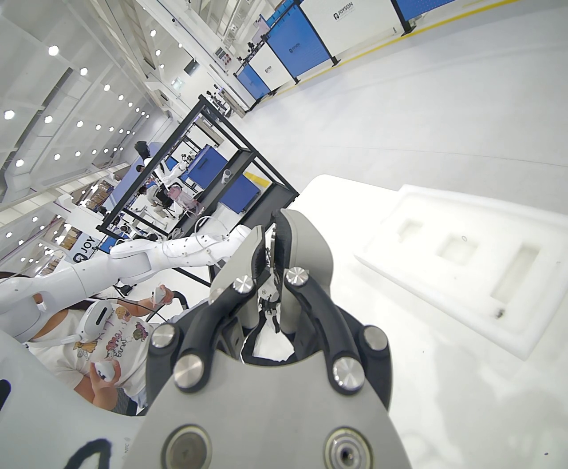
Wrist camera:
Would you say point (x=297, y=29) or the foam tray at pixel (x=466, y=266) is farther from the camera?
Probably point (x=297, y=29).
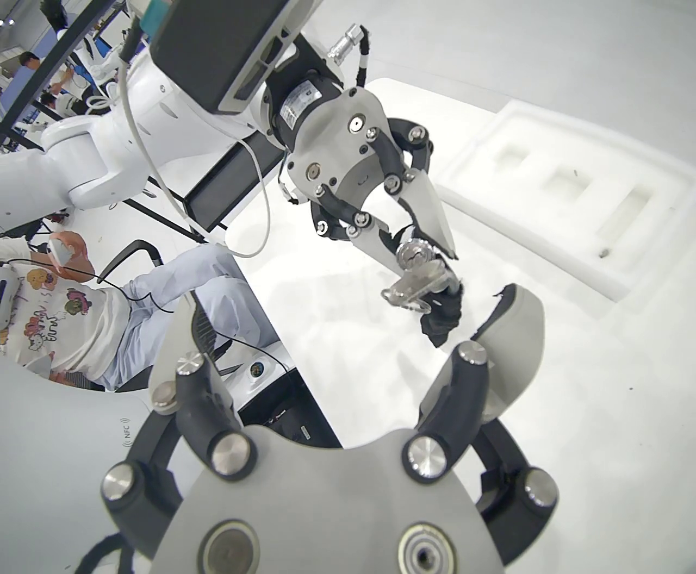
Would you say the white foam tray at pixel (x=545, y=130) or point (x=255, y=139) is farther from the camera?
Probably point (x=255, y=139).
